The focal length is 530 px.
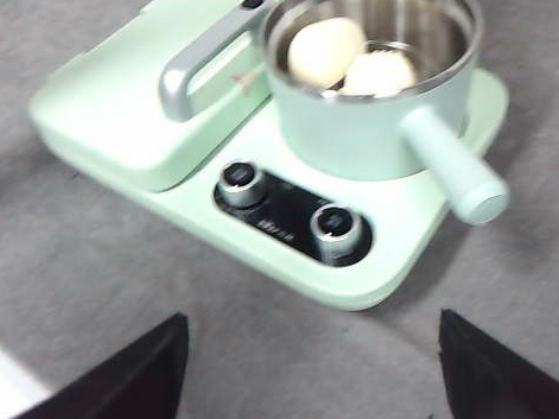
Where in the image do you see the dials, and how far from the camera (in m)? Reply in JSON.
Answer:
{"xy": [335, 226], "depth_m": 0.360}

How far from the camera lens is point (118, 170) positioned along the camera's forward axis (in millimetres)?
425

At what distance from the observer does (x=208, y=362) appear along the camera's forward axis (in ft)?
1.29

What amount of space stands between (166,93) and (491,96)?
26.3 centimetres

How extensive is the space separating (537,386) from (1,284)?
47.3 cm

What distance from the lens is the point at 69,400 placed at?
86 mm

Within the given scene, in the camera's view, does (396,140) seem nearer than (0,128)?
Yes

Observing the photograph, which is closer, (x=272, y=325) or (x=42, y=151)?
(x=272, y=325)

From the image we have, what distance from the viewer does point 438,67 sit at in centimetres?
40.5

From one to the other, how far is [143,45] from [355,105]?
9.61 inches

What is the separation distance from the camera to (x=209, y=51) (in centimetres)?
41.6

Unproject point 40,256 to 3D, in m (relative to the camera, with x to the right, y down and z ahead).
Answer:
(-0.206, 0.041, 0.479)

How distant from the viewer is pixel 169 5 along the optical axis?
53.2cm

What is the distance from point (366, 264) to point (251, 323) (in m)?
0.10

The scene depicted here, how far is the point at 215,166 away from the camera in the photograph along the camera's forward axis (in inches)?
17.16

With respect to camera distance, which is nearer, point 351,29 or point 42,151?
point 351,29

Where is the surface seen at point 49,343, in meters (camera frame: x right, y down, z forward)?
(-0.176, 0.103, 0.425)

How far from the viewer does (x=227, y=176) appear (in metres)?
0.40
